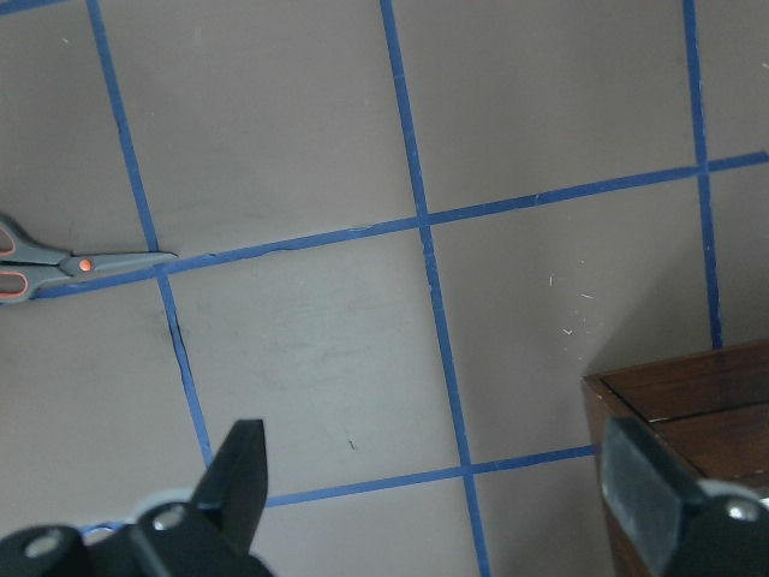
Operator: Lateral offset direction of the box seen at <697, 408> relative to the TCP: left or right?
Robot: right
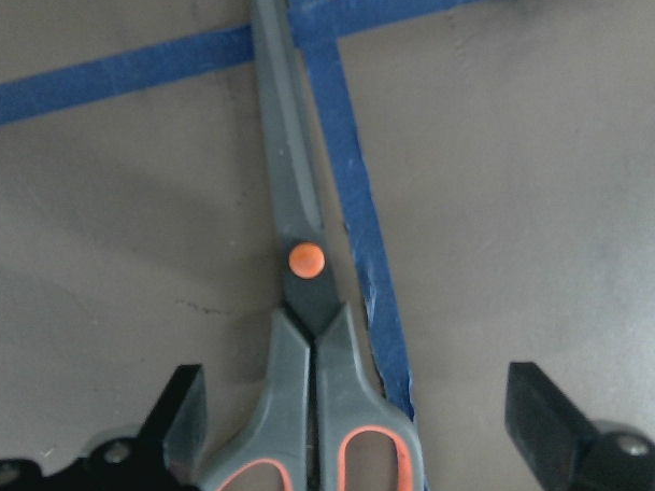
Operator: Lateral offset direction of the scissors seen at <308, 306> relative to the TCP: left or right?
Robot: left
